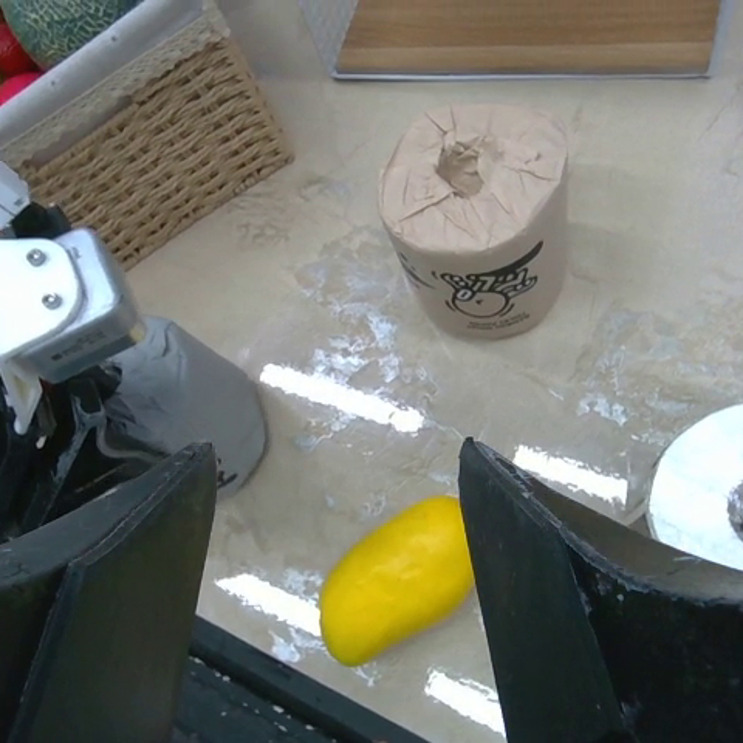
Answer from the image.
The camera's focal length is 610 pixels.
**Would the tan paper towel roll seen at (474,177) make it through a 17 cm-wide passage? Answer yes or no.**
Yes.

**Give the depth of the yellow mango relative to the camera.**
It's about 33.7 cm away.

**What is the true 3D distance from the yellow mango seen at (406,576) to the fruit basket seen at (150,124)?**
Best guess: 35.8 cm.

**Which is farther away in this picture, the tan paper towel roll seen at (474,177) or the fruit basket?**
It's the fruit basket.

